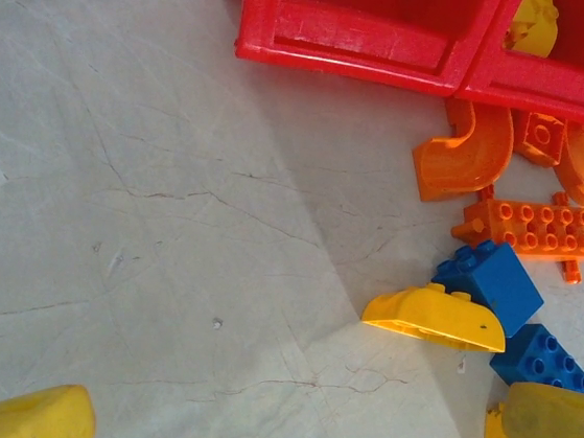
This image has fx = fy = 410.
Right or left: which direction should I push the orange arch to close its gap with the photo's centre line? -> left
If you read the image row by row starting at the bottom edge, which of the blue brick at (488,282) or the orange arch comes up first? -> the blue brick
Which side of the image, right or left, is farther from the orange arch? -> left
